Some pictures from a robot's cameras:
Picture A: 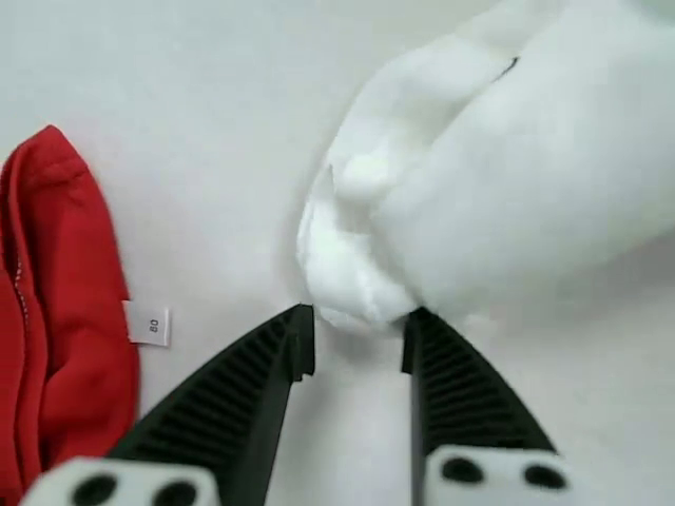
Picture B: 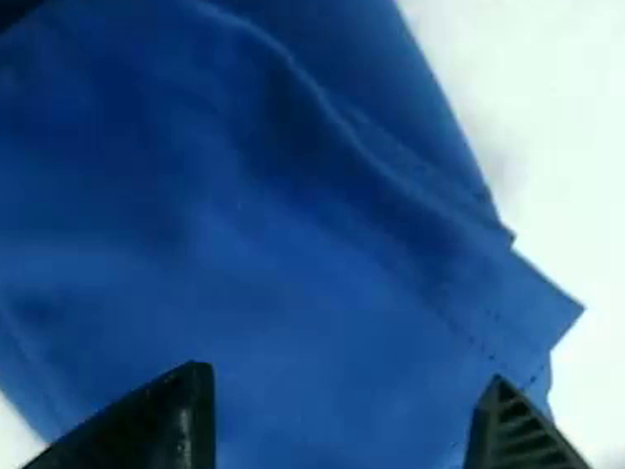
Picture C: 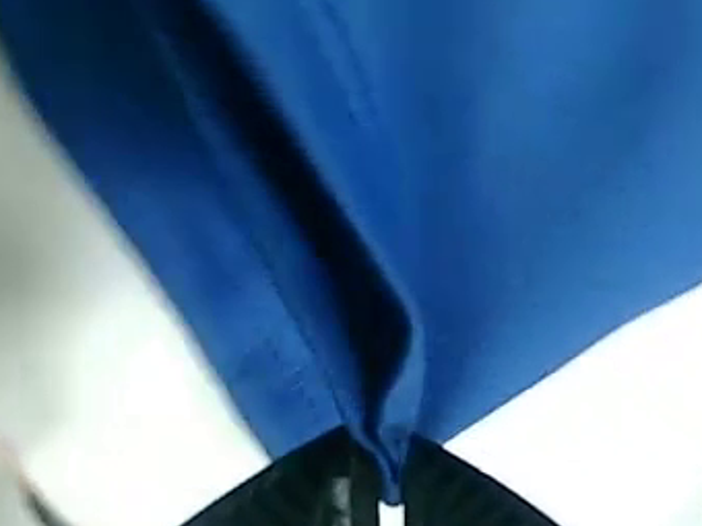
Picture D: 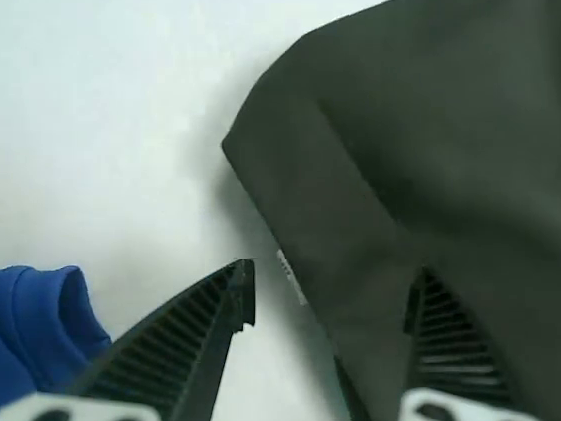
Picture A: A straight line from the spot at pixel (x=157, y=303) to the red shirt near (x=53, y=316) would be 4 cm long.
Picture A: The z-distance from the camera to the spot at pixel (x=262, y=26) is 15 cm.
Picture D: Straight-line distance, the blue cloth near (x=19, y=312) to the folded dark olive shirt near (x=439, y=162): 16 cm.
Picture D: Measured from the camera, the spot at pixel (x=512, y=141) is 16 cm away.
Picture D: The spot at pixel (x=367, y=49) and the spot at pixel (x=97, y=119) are 12 cm apart.
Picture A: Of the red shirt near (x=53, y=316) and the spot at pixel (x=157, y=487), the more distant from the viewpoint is the red shirt near (x=53, y=316).
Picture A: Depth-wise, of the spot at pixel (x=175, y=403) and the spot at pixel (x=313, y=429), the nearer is the spot at pixel (x=175, y=403).
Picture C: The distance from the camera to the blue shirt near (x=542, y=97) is 16 cm.
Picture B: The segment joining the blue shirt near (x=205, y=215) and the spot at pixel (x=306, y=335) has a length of 3 cm.
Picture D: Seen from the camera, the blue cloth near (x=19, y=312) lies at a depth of 16 cm.
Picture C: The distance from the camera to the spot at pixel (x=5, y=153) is 15 cm.
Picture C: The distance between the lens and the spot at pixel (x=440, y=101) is 16 cm.
